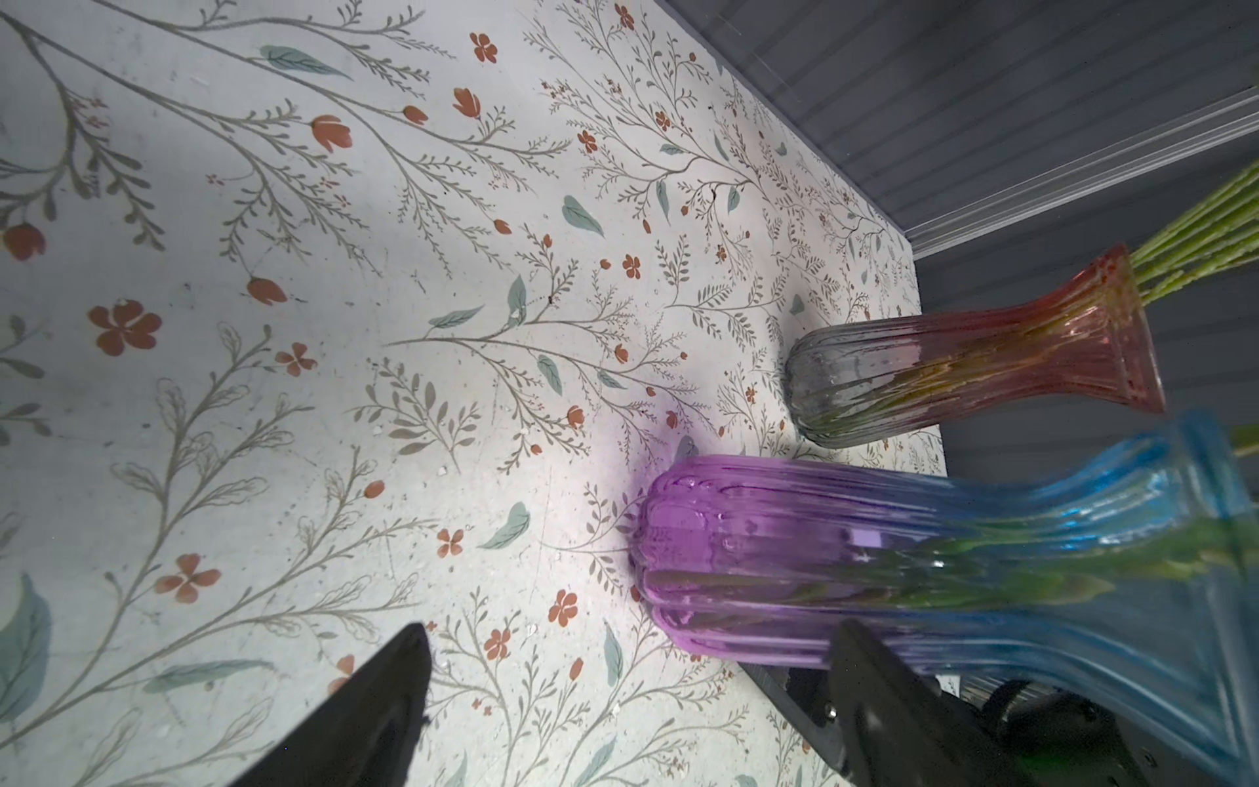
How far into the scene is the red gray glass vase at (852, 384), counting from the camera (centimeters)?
35.4 centimetres

